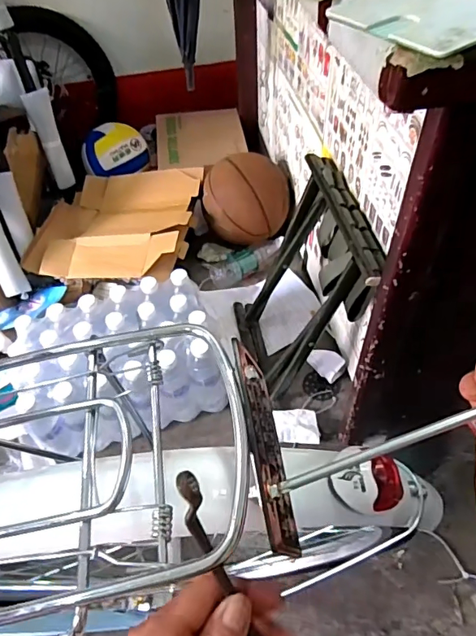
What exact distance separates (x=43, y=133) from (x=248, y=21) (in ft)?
2.08

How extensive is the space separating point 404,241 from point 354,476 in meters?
0.30

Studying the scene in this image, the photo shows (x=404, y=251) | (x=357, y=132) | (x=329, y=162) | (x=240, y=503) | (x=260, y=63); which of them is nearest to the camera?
(x=240, y=503)

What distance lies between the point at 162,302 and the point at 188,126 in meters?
0.74

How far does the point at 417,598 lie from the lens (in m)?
0.78

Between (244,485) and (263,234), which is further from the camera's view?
(263,234)

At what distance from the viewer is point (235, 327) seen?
1137 millimetres

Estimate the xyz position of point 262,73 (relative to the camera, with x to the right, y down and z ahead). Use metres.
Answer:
(0.070, -0.686, 1.345)

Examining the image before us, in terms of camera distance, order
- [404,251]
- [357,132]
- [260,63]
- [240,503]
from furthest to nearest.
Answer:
[260,63], [357,132], [404,251], [240,503]

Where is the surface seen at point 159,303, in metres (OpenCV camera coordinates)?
(-0.156, -0.028, 0.955)

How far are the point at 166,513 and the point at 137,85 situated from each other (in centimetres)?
158.5

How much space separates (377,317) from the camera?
647 millimetres

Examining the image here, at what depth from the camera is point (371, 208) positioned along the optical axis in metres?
0.75

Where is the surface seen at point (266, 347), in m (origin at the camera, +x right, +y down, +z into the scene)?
(0.067, 0.069, 1.109)

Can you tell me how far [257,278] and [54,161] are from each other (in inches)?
25.42

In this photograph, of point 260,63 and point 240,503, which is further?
point 260,63

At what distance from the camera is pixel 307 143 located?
1037 mm

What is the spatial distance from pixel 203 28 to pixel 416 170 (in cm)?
133.0

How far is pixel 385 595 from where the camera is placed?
0.78 m

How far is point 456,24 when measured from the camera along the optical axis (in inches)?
13.55

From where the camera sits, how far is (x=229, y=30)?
1.50 meters

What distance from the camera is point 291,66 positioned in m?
1.04

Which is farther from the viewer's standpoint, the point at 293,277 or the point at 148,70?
the point at 148,70
